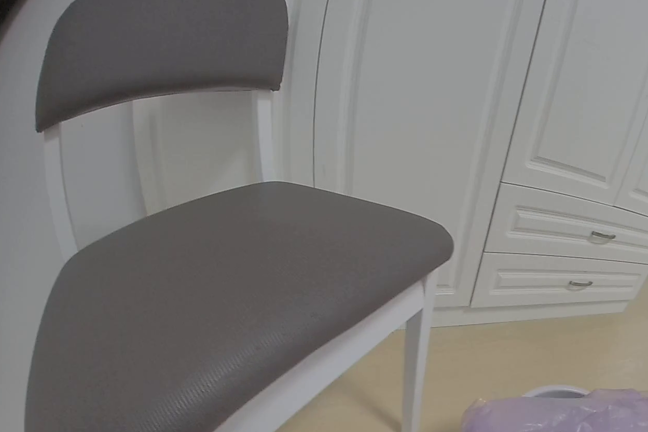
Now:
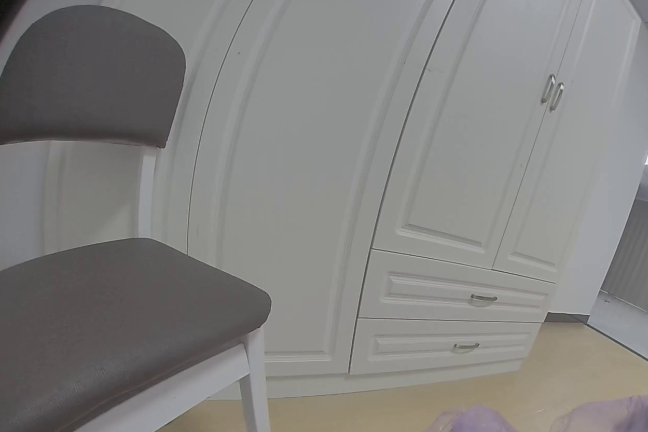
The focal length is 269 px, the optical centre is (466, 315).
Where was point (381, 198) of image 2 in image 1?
[511, 130]
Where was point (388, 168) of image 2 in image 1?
[518, 98]
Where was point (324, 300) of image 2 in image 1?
[453, 234]
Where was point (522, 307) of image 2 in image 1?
[637, 247]
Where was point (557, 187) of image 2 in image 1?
out of view
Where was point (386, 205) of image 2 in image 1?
[516, 137]
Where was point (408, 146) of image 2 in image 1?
[537, 75]
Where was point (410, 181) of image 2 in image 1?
[539, 112]
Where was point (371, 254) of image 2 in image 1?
[501, 188]
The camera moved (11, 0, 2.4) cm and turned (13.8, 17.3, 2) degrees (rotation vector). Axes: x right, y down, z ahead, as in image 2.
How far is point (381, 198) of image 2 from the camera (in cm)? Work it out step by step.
Same point in image 1: (511, 130)
Lens distortion: too large to triangulate
Depth ≈ 56.7 cm
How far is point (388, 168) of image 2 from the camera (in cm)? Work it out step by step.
Same point in image 1: (518, 98)
Lens distortion: too large to triangulate
Depth ≈ 54.3 cm
